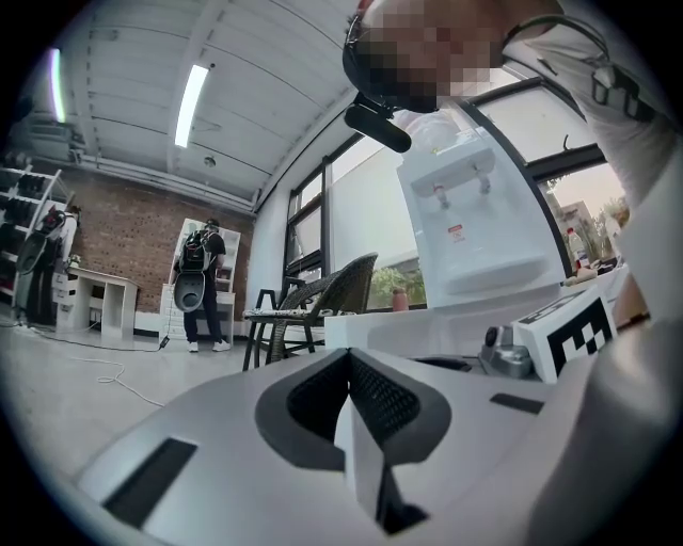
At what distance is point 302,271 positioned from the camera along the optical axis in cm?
197.4

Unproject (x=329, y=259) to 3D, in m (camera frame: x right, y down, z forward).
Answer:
(-0.134, -0.118, 1.597)

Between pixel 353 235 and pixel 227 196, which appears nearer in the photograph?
pixel 353 235

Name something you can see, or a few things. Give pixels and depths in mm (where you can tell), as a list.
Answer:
- brick wall (152, 237)
- dark wicker chair (321, 300): 422 mm
- white water dispenser (476, 213)

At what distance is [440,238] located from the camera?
36.6cm

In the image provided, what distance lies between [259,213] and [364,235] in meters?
2.445

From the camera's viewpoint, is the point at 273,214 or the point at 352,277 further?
the point at 273,214

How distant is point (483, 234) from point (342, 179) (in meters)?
1.780

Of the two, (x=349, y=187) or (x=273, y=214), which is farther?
(x=273, y=214)

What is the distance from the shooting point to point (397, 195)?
1.204m

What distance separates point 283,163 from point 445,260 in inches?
104.06

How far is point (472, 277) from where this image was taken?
10.39 inches

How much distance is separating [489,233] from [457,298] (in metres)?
0.169

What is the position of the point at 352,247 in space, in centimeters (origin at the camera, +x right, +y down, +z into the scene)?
(9.2, -21.6, 146.1)

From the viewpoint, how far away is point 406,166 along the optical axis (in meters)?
0.428

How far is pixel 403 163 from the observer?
0.435m

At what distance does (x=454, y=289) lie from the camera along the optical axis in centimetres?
29.7

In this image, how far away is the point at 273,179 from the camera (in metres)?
2.344
